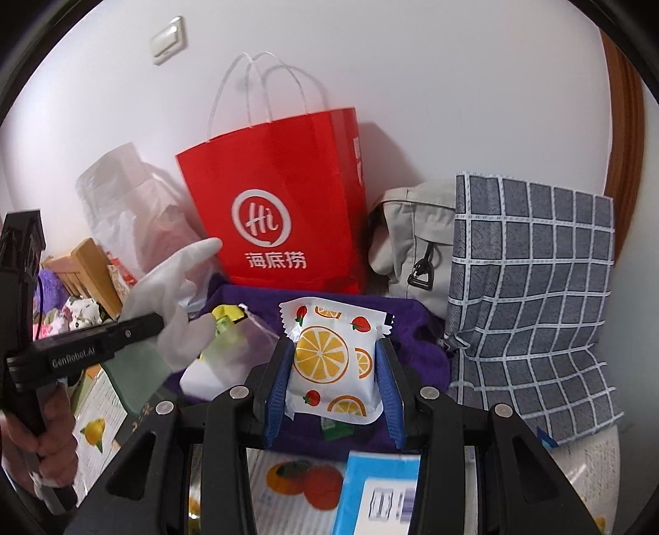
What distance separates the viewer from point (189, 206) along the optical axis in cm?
46.3

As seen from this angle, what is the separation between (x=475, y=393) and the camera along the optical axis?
0.223 meters

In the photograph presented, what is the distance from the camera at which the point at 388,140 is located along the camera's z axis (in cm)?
32.6

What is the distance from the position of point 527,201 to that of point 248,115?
410 millimetres

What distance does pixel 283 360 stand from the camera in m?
0.099

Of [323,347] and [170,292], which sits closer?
[323,347]

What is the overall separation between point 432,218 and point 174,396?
14.38 inches

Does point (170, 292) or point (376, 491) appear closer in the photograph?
point (376, 491)

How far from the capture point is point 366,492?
0.147 metres

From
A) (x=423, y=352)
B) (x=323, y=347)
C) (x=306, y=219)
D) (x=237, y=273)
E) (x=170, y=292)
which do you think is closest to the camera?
(x=323, y=347)

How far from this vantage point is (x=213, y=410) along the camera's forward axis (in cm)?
6.3

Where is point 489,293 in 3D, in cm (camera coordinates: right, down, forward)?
(15.9, 1.4, 22.6)

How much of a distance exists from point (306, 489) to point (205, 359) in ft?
0.655

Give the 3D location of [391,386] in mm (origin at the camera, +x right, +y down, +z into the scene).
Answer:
(20, 38, 84)

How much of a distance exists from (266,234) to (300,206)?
6.7 cm

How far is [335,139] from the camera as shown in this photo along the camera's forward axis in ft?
0.774

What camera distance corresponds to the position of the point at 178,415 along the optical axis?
6.2 cm
